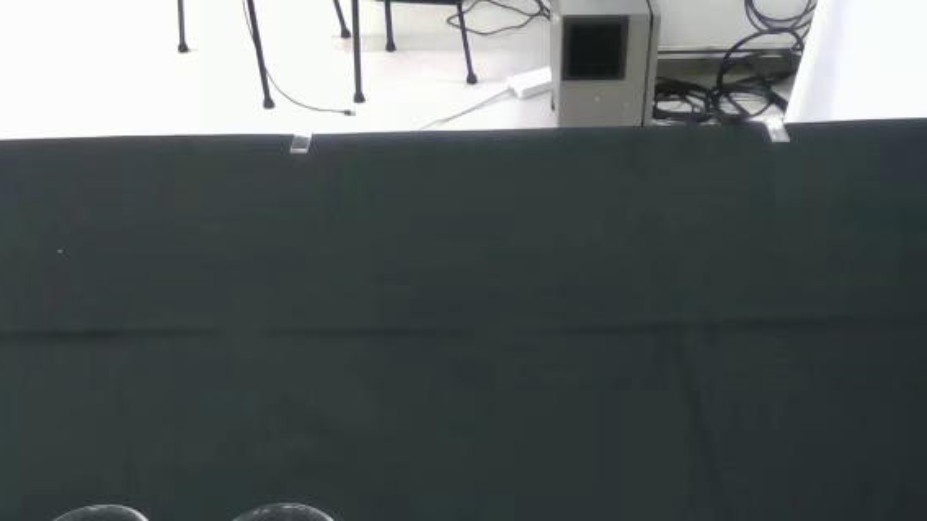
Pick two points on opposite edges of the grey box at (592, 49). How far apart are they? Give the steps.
Physical span ≈ 23.9 cm
Endpoints: (552, 49), (656, 49)
Apparent span = 656 − 552 = 104 px
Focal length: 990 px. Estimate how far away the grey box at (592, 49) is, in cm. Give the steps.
Depth = focal length × physical span / apparent span = 990 × 23.9 / 104 = 227.5 cm
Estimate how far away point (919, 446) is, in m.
0.702
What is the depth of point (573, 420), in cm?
72.0
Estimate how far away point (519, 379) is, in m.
0.753
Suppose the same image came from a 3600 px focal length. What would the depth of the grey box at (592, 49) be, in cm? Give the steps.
Depth = focal length × physical span / apparent span = 3600 × 23.9 / 104 = 827.3 cm
